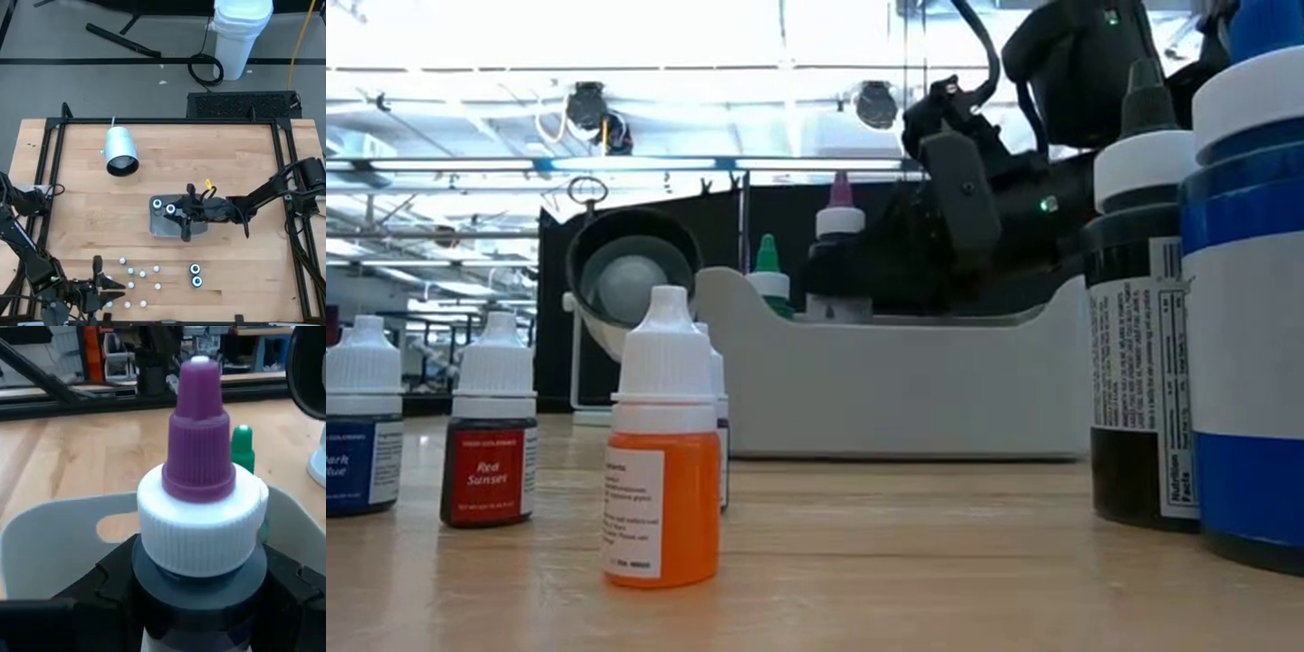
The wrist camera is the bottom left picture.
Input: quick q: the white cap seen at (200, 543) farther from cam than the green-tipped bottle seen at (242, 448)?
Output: no
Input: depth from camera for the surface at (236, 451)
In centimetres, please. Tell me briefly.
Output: The z-distance from the camera to the surface at (236, 451) is 10.8cm.
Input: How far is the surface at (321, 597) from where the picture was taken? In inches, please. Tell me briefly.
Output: The distance from the camera to the surface at (321, 597) is 2.4in.
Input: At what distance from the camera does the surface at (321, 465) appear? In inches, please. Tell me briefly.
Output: The surface at (321, 465) appears at a camera distance of 12.0in.
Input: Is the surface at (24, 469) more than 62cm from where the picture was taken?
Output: no
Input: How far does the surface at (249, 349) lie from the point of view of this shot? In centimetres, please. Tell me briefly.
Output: From the viewpoint of this photo, the surface at (249, 349) is 219.8cm away.
